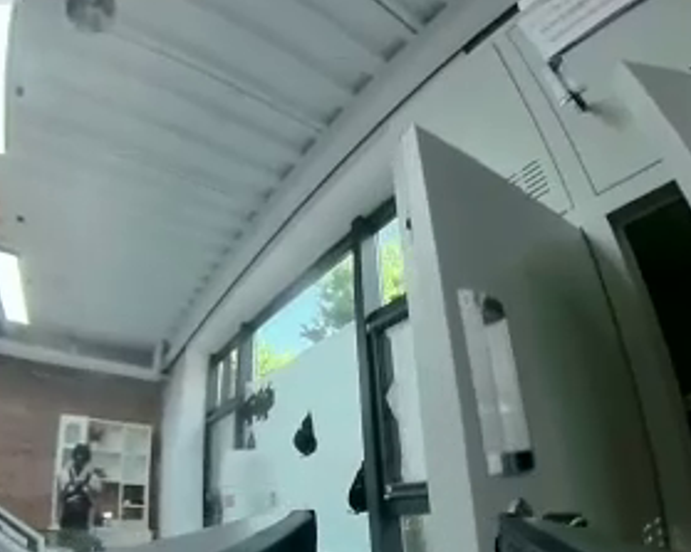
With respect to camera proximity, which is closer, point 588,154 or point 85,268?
point 588,154

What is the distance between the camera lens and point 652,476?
23.8 centimetres

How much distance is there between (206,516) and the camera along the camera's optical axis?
3068 millimetres

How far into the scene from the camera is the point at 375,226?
7.143 feet

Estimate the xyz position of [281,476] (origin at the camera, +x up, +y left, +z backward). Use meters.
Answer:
(-1.284, 0.451, -2.234)

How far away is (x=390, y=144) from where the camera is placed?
5.847 ft

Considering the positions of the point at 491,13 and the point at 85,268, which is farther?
the point at 85,268

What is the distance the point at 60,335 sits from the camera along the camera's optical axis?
3.80 metres

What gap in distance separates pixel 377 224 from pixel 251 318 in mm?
1611

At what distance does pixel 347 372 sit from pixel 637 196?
1.76m

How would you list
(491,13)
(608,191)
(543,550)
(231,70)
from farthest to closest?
(231,70) > (491,13) > (608,191) > (543,550)

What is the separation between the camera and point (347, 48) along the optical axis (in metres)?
1.68

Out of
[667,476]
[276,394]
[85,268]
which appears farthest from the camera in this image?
[85,268]

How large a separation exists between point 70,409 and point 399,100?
4461mm

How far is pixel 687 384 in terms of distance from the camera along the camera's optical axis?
0.921 feet

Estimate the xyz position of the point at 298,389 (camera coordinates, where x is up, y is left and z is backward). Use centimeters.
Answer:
(-72.5, 31.4, -234.7)

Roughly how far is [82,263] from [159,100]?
180.9 centimetres

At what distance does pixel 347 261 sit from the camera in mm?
2304

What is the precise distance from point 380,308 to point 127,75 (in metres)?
1.72

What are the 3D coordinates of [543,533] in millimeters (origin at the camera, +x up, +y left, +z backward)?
(-58, -44, -65)

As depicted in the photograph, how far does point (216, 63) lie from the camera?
67.49 inches

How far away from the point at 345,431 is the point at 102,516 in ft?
11.34

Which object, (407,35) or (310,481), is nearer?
(407,35)
